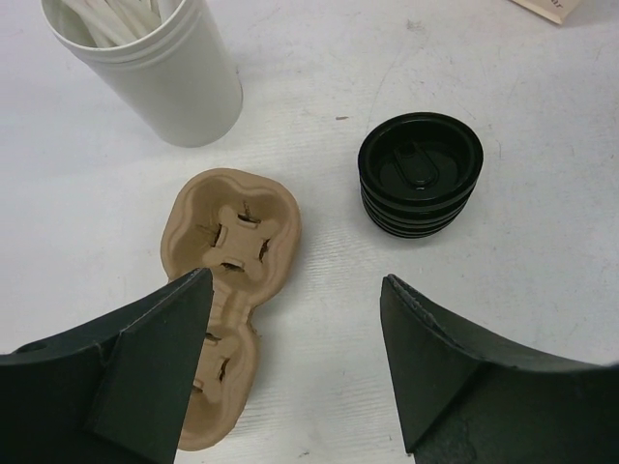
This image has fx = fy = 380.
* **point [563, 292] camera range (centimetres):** 33.8
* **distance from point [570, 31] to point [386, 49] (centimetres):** 18.7
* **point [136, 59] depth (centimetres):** 25.9
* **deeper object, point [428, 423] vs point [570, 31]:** point [570, 31]
